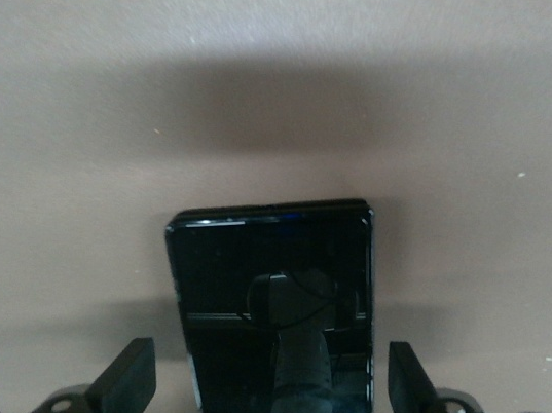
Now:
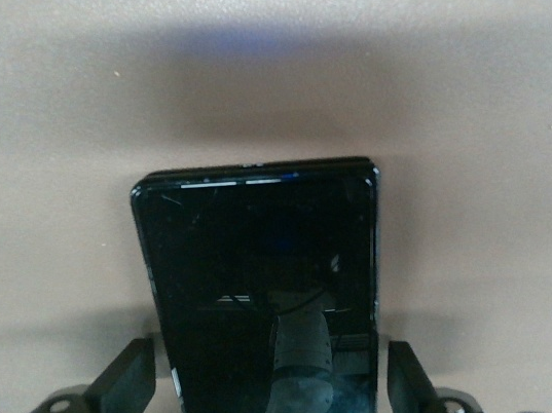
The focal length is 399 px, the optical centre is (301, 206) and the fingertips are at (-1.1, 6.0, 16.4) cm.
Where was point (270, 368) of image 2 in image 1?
[272, 386]
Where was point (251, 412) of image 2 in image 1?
out of view
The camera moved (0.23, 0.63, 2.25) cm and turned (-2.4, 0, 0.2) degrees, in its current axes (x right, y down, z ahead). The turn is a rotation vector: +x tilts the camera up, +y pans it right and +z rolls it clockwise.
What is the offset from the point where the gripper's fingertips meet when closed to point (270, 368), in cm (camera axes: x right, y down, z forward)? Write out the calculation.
Same point in image 1: (272, 386)
Lens distortion: small
Without the rotation = (272, 386) rotated by (2.4, 0, -0.2) degrees = (273, 366)
Shift in x = 273 - 270 = 3 px, too small to triangulate
Depth by eye ≈ 13.6 cm
Right of the camera = (x - centre x) · depth / focal length = (270 - 301) · 13.6 / 399 = -1.1 cm
Down from the camera = (y - centre y) · depth / focal length = (368 - 206) · 13.6 / 399 = 5.5 cm
Offset = (right, down, depth) - fingertips = (-1.1, 5.5, 13.6) - (-1.1, 6.0, 16.4) = (0.0, -0.5, -2.8) cm
Between the fingers? maybe
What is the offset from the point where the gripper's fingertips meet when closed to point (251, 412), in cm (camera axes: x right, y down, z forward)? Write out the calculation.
Same point in image 1: out of view, so can't triangulate
Depth by eye ≈ 14.4 cm
Right of the camera = (x - centre x) · depth / focal length = (251 - 301) · 14.4 / 399 = -1.8 cm
Down from the camera = (y - centre y) · depth / focal length = (412 - 206) · 14.4 / 399 = 7.4 cm
Offset = (right, down, depth) - fingertips = (-1.8, 7.4, 14.4) - (-1.1, 6.0, 16.4) = (-0.7, 1.4, -2.0) cm
Between the fingers? maybe
